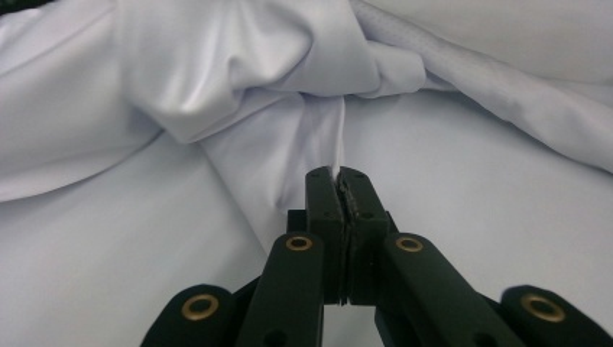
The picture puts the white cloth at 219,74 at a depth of 109 mm.
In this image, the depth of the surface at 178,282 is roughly 107 mm.
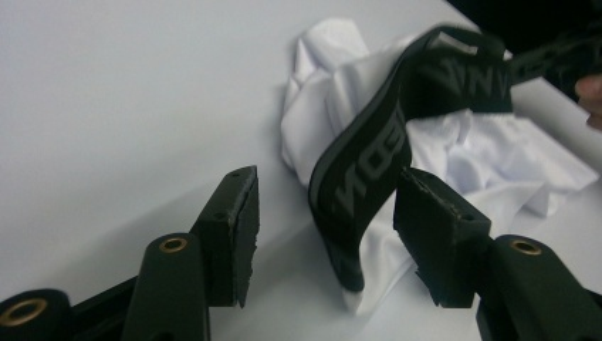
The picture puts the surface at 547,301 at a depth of 51 mm.
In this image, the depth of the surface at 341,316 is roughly 136 mm.
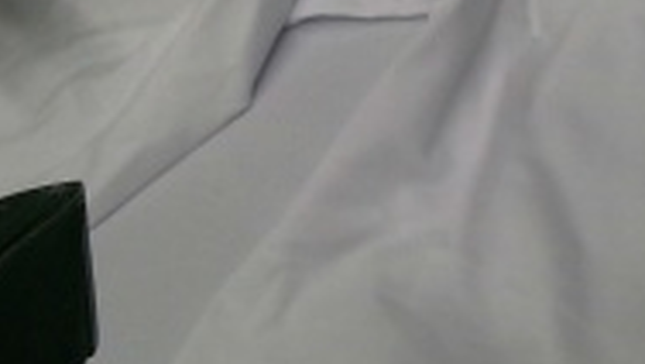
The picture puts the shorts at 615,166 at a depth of 190 mm.
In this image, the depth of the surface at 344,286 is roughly 203 mm.
